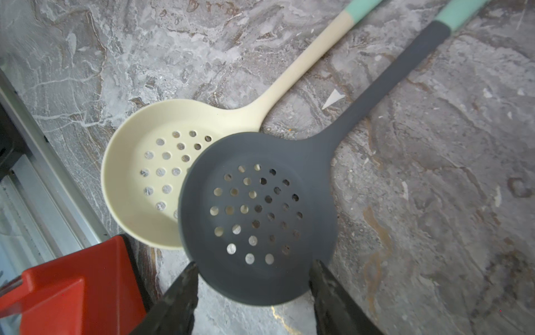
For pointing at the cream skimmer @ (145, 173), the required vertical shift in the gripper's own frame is up.
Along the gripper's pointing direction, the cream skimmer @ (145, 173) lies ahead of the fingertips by 5.7 centimetres.
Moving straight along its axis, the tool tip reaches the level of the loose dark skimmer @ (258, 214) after 3.4 centimetres.
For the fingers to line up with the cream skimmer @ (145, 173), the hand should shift 8.3 centimetres left.
